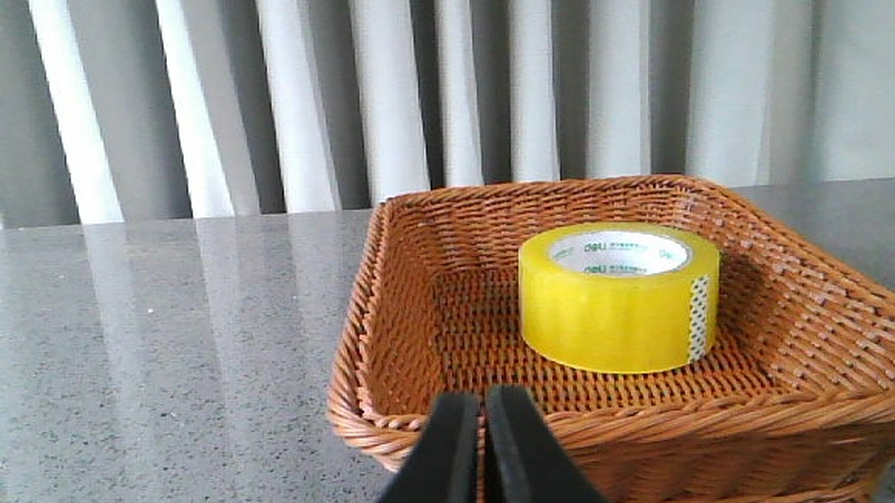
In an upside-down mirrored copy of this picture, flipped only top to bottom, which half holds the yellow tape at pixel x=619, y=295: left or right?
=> Right.
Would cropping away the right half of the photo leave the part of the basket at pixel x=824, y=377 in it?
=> No.
